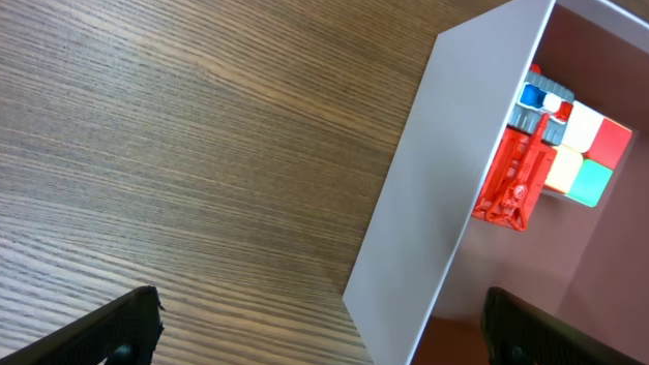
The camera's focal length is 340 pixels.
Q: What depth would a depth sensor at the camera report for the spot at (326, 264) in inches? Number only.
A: 9.2
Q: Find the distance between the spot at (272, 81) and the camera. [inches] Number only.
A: 8.0
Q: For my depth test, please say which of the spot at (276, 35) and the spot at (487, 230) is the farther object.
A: spot at (487, 230)
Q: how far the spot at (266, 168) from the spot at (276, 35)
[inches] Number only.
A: 3.1
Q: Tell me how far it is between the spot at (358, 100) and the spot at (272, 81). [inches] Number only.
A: 2.2
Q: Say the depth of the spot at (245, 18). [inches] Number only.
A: 7.7
